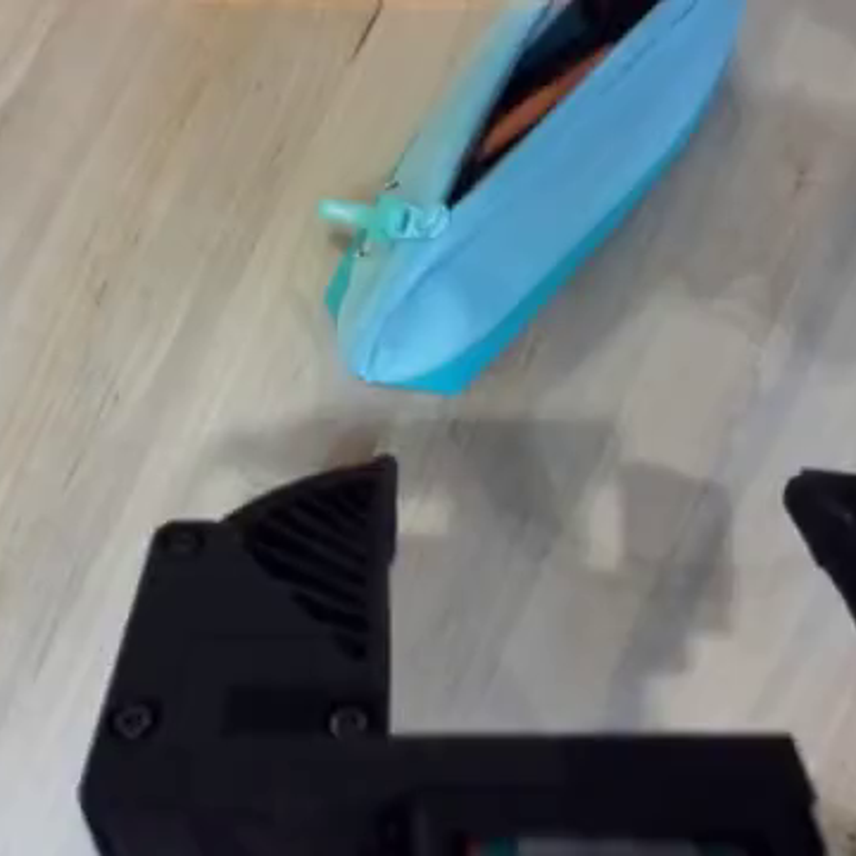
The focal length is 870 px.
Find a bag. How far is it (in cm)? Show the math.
Position in the image: (559, 203)
Opposite edges: (447, 91), (603, 239)
Size in the image = √((603 − 447)² + (239 − 91)²) = 215 px
Physical size ≈ 8.6 cm
Distance = focal length × physical size ÷ size in the image = 870 × 8.6 ÷ 215 = 34.8 cm
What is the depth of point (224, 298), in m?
0.398
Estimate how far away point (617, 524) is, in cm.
38.4
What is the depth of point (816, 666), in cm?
37.6
